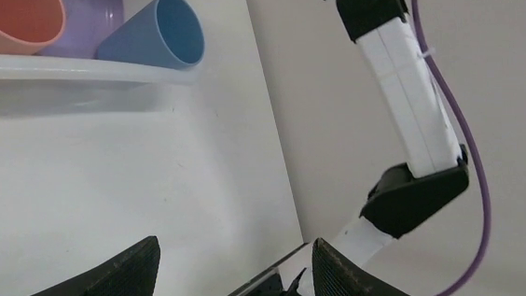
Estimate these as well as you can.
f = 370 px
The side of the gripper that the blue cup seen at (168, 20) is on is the left.
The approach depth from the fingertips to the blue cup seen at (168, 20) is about 15.4in.
